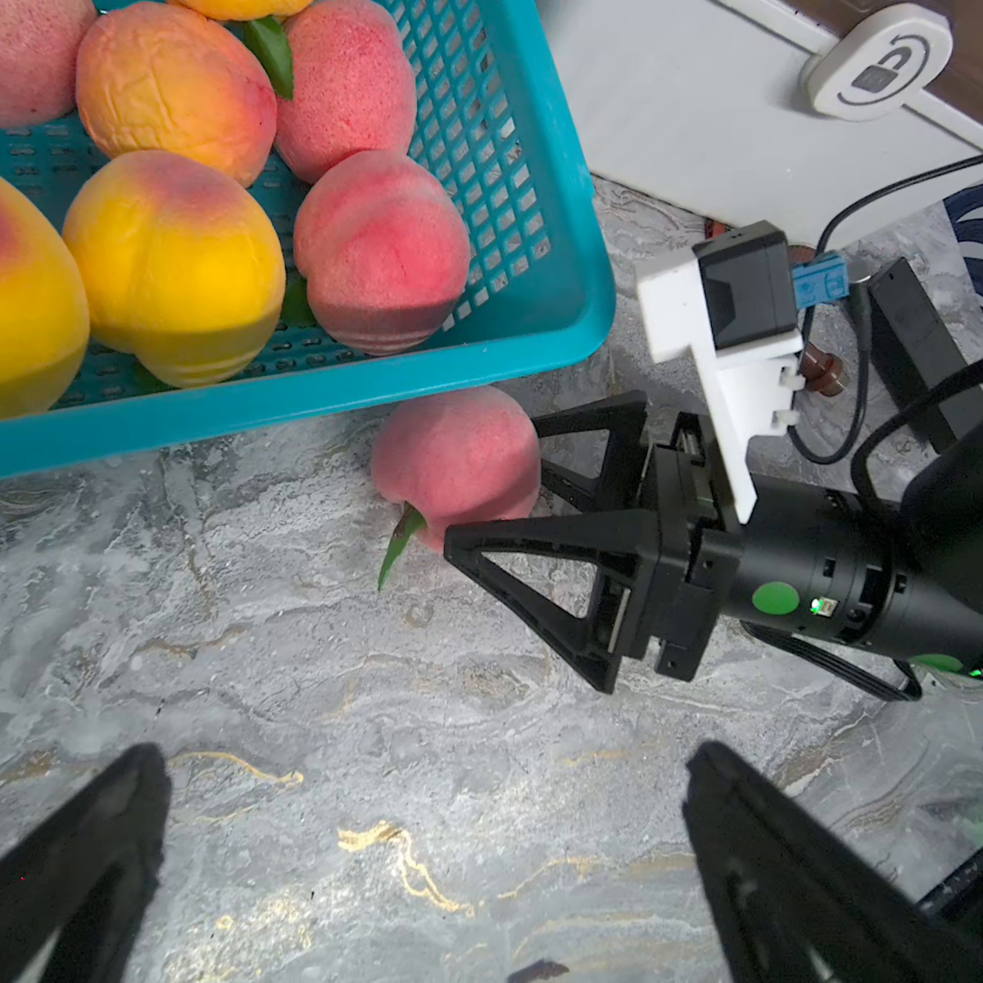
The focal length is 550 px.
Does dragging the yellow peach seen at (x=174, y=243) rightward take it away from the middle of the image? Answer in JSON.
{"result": "no"}
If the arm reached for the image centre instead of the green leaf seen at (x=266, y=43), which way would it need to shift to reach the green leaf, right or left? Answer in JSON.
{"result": "left"}
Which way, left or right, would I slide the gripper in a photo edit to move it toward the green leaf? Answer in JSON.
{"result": "left"}
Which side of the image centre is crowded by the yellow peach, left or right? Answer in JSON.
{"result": "left"}
